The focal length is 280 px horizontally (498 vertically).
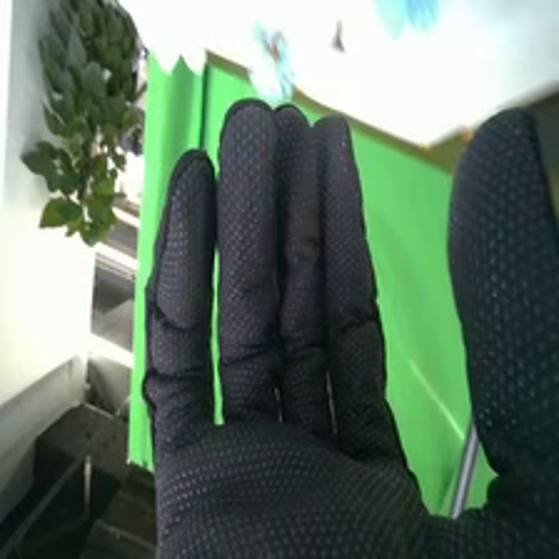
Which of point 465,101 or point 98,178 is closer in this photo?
point 465,101

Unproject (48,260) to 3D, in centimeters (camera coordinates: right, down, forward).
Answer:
(-223.6, -9.1, 267.5)

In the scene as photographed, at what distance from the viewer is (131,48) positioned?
8.295ft

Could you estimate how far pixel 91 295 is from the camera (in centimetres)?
334.6

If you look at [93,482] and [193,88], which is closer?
[193,88]

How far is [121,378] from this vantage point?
11.090 ft

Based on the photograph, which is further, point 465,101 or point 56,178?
point 56,178

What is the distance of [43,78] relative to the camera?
7.596ft

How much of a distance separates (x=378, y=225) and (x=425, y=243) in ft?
0.697

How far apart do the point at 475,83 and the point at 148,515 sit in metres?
2.683

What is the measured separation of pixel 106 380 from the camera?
11.129 ft

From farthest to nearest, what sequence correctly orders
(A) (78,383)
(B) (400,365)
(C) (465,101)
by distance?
(A) (78,383) > (B) (400,365) > (C) (465,101)

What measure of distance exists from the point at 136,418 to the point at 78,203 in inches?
73.04

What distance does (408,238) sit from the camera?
1138 mm

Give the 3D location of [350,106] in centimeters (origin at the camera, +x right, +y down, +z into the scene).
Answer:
(7.3, -10.3, 30.0)

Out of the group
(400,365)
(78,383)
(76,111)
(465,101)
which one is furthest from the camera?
(78,383)

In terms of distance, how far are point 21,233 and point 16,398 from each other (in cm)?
87.7

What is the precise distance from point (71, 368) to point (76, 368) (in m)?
0.076

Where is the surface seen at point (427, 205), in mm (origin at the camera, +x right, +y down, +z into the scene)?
(586, -162, 1125)

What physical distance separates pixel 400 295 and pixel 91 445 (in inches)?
119.37

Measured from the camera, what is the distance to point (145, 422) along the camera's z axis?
1373 mm

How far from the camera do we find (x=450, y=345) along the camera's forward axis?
120.5 cm

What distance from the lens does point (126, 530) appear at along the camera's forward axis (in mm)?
2164
